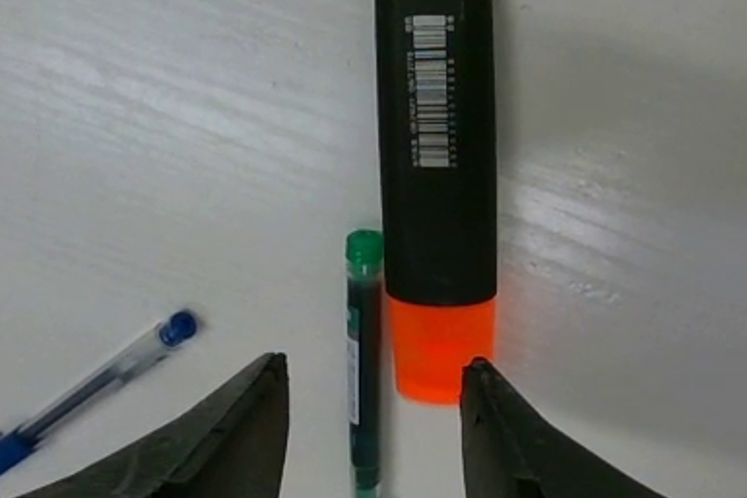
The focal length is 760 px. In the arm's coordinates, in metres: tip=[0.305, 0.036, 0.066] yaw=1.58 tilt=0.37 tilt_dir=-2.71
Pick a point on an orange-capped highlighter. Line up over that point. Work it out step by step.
Orange-capped highlighter: at (433, 20)
Going straight down, the gripper lands at: (403, 277)
Gap right in the image ≈ 0.007 m
Gap up in the image ≈ 0.059 m
Image right, in the arm's axes = (cos(yaw), sin(yaw)) = (cos(1.58), sin(1.58)) = (-0.009, 1.000)
Image up, in the arm's axes = (-sin(yaw), cos(yaw)) = (-1.000, -0.009)
Move = gap right * image right + gap up * image up = 0.007 * (-0.009, 1.000) + 0.059 * (-1.000, -0.009) = (-0.059, 0.006) m
Target = tip + move = (0.305, 0.036) + (-0.059, 0.006) = (0.246, 0.042) m
Length of the move = sqrt((-0.059)^2 + 0.006^2) = 0.059 m
Already lined up (within 0.02 m)? 0.059 >= 0.02, so no
